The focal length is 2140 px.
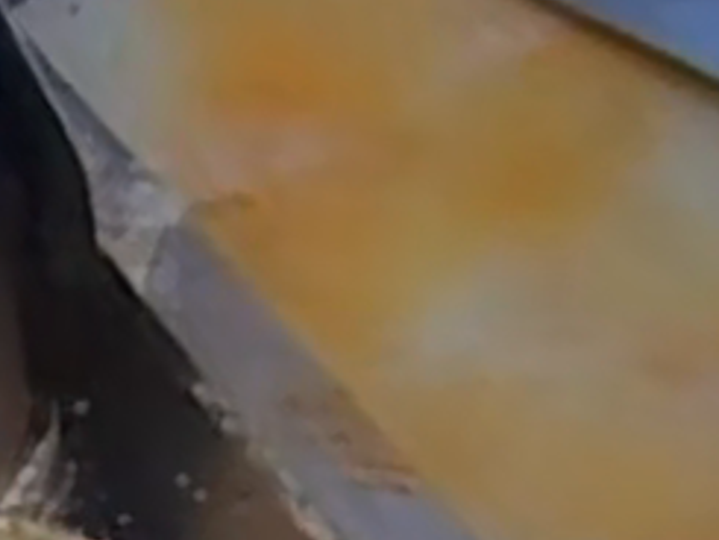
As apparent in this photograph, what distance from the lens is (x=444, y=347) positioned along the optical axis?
0.638 m

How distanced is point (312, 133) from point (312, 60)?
34 millimetres

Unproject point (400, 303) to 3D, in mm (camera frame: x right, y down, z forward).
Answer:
(12, 10, 656)

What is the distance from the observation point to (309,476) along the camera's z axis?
60.9 centimetres

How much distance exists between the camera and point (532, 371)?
0.630 metres

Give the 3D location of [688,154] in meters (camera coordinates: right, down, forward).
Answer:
(0.106, -0.037, 0.698)

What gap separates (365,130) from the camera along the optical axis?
0.707m

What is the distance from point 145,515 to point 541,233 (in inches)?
7.12

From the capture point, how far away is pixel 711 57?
72.3cm

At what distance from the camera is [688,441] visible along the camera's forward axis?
0.616m

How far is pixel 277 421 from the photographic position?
0.627 m

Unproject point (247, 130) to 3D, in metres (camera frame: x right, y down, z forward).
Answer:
(-0.037, -0.046, 0.701)

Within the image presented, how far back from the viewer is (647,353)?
0.636 m

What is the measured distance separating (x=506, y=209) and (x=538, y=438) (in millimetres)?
100

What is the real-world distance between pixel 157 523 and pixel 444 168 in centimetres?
16.7

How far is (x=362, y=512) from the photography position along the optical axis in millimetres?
597

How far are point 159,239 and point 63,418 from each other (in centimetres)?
13.6

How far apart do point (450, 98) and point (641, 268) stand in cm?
9.5
